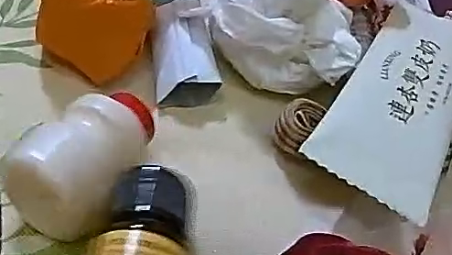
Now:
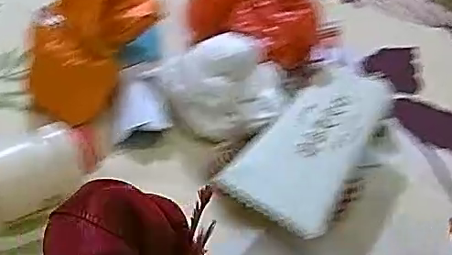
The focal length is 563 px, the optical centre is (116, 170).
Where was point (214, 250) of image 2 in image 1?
[293, 231]
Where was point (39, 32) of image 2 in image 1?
out of view
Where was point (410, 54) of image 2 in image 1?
out of view
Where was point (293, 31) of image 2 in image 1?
out of view
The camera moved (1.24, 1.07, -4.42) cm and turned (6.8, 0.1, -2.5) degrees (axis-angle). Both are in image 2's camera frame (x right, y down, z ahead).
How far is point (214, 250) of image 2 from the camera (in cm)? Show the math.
In image 1: (293, 231)
Lens distortion: too large to triangulate
Estimated depth ~ 18.7 cm
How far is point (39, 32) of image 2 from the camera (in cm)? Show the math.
In image 1: out of view, so can't triangulate
Estimated depth ~ 21.3 cm
